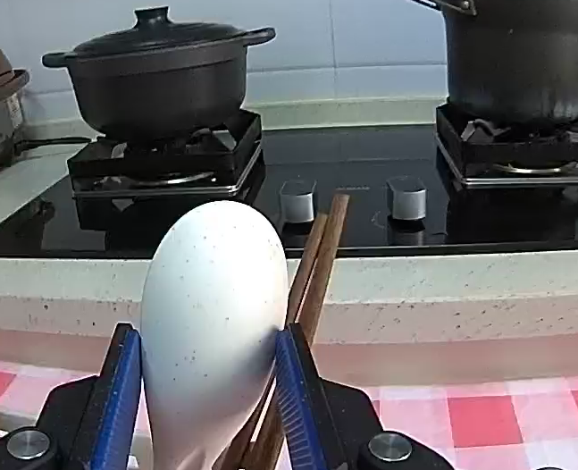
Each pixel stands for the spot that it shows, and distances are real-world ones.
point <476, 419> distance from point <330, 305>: 152 mm
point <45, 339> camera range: 467 mm
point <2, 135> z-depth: 806 mm
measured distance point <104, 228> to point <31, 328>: 146 mm
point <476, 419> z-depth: 403 mm
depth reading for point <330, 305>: 405 mm
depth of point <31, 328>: 445 mm
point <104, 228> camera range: 554 mm
